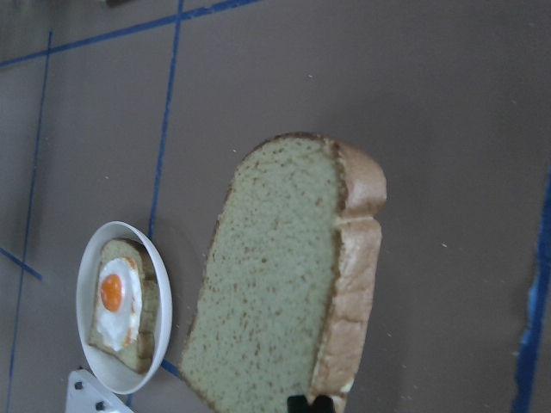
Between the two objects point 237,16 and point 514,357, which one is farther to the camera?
point 237,16

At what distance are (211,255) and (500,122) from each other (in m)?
0.199

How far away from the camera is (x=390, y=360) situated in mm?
288

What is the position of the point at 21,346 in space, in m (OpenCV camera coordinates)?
(-0.475, 0.263, 0.737)

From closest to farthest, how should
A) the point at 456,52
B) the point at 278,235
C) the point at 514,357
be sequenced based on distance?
the point at 278,235 < the point at 514,357 < the point at 456,52

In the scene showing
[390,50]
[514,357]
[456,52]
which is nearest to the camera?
[514,357]

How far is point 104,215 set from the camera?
0.564 metres

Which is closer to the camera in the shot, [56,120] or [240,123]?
[240,123]

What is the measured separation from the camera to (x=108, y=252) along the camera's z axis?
0.499m

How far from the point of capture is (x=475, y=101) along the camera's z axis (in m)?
0.261

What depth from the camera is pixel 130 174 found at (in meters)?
0.527

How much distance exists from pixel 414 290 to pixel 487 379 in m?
0.068

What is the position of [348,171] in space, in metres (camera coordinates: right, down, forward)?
(0.026, -0.012, 0.144)

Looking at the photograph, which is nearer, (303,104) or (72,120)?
(303,104)

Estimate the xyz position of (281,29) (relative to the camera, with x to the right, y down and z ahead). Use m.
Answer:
(0.004, -0.165, 0.373)

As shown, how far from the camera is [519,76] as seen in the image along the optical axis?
0.806ft

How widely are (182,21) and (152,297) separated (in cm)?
32.4

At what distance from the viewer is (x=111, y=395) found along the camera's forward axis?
51.6cm

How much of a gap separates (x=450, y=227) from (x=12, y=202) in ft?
2.809

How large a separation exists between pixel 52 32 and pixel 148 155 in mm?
431

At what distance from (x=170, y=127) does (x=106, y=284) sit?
0.661 ft

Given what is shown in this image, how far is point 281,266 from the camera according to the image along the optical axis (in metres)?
0.157

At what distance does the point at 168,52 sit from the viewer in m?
0.488
